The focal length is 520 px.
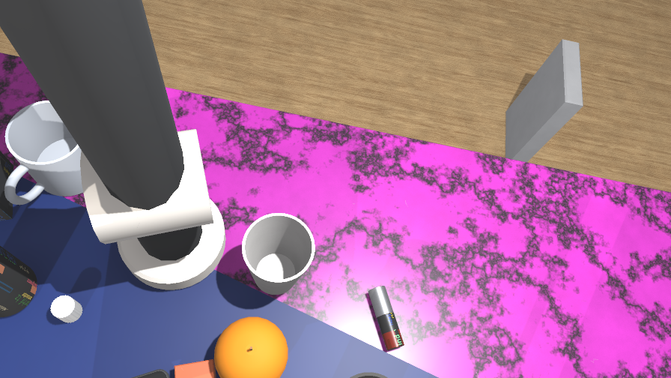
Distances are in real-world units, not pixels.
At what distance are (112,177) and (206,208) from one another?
9.4 cm

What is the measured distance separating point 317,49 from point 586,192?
4.036ft

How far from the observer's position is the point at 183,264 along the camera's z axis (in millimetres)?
571

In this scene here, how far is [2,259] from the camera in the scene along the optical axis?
492 millimetres

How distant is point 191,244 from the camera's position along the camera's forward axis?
56.3cm

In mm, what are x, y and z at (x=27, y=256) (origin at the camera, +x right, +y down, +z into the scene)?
(-345, 76, 586)

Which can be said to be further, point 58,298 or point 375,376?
point 58,298

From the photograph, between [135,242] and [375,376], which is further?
[135,242]

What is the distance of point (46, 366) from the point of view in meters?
0.542

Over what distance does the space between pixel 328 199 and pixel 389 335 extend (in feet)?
0.609

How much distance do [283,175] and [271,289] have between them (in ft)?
0.548

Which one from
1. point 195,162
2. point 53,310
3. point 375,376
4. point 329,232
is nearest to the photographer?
point 195,162

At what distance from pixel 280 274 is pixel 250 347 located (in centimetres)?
12.6

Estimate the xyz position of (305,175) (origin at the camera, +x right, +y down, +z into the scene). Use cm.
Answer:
(-3.8, -1.7, 67.9)

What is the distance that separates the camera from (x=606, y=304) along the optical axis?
2.165ft

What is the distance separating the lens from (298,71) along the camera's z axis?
1.732 meters

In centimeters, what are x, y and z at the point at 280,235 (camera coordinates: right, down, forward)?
(-6.2, 5.2, 58.5)

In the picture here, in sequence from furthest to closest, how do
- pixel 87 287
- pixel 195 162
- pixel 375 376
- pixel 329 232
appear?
1. pixel 329 232
2. pixel 87 287
3. pixel 375 376
4. pixel 195 162

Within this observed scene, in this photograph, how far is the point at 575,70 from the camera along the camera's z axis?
1400 millimetres

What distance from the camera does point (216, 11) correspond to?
1790 millimetres

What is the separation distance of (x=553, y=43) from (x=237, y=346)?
1832mm

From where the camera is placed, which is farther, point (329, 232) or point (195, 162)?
point (329, 232)

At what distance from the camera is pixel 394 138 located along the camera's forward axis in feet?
2.366
